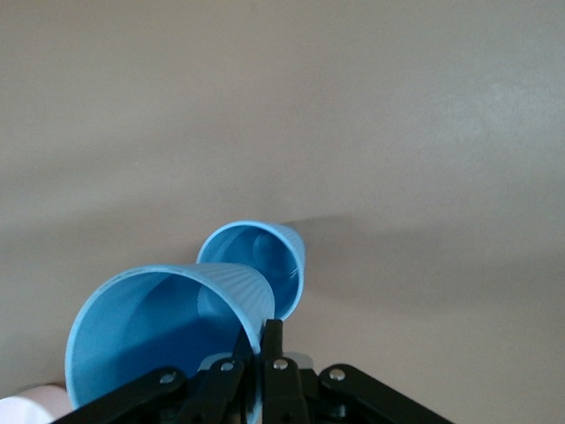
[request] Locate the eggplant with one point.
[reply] can't see any eggplant
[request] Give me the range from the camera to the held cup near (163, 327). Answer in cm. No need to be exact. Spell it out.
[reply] nineteen centimetres
